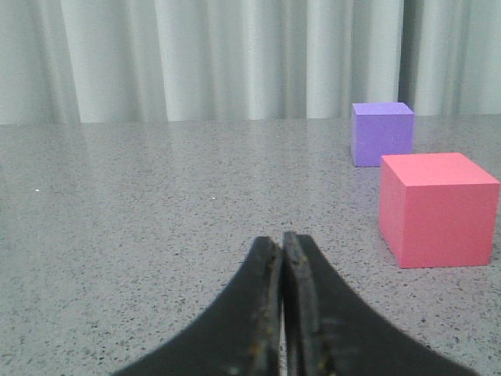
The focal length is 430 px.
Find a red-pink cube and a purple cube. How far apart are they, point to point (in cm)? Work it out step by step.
Red-pink cube: at (439, 198), depth ≈ 27.2 cm
Purple cube: at (382, 124), depth ≈ 46.0 cm
Difference in the image plane ≈ 6.5 cm
Depth difference = 46.0 - 27.2 = 18.8 cm
Distance = √(difference in the image plane² + depth difference²) = √(6.5² + 18.8²) = 19.9 cm
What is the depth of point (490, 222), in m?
0.279
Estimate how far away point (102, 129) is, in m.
0.671
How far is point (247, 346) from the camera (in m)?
0.066
